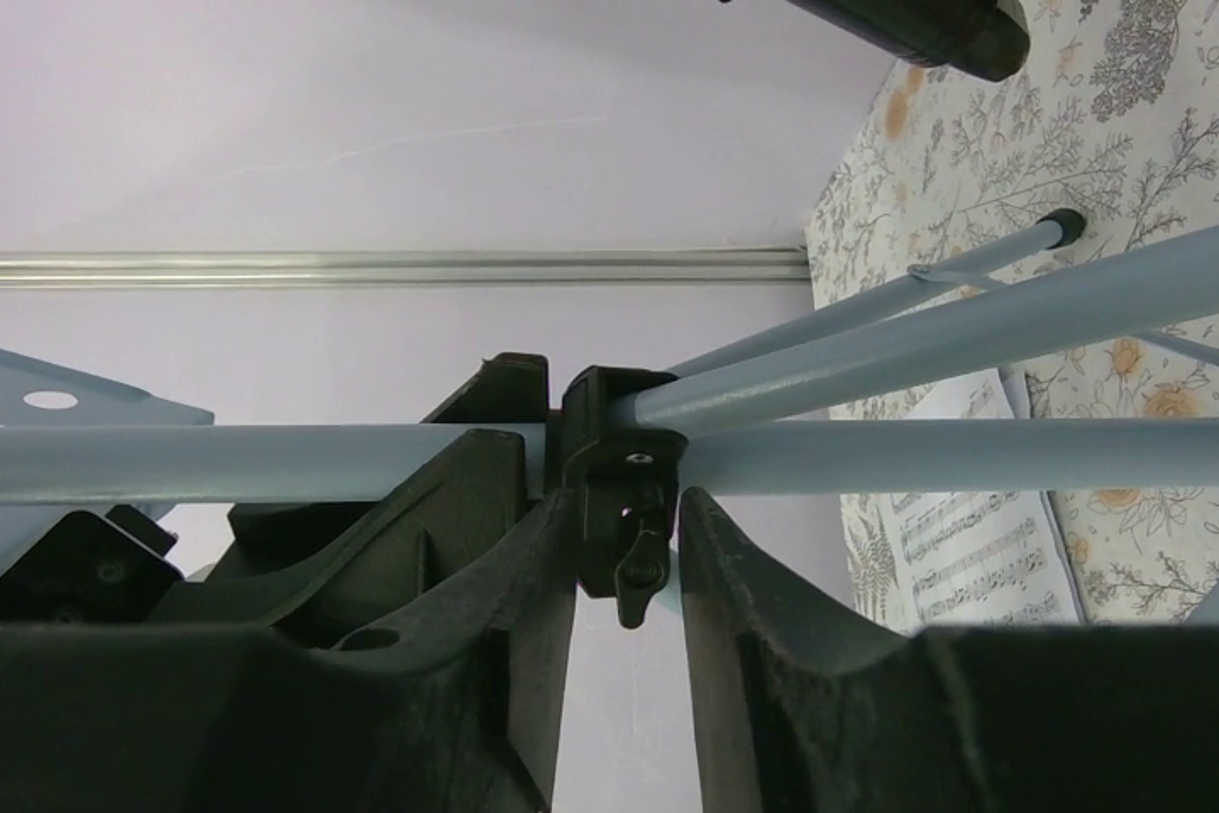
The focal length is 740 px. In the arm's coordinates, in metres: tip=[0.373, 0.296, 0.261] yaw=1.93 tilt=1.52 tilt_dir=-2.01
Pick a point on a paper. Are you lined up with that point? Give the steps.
Paper: pixel (981, 563)
Spot straight below the gripper: (627, 504)
Gap right in the picture ≈ -0.304 m (as if seen from straight overhead; perspective puts the point's pixel right of the landing spot)
Gap up in the picture ≈ -0.104 m
Picture right, in the arm's axes = (cos(yaw), sin(yaw)) = (cos(1.93), sin(1.93)) = (-0.352, 0.936)
Picture up, in the arm's axes = (-sin(yaw), cos(yaw)) = (-0.936, -0.352)
Move = gap right × picture right + gap up × picture up = -0.304 × (-0.352, 0.936) + (-0.104) × (-0.936, -0.352) = (0.204, -0.248) m
Goal = tip + move = (0.373, 0.296) + (0.204, -0.248) = (0.577, 0.048) m
Length of the move = √(0.204² + (-0.248)²) = 0.321 m
Lined up (within 0.02 m)? 0.321 ≥ 0.02, so no
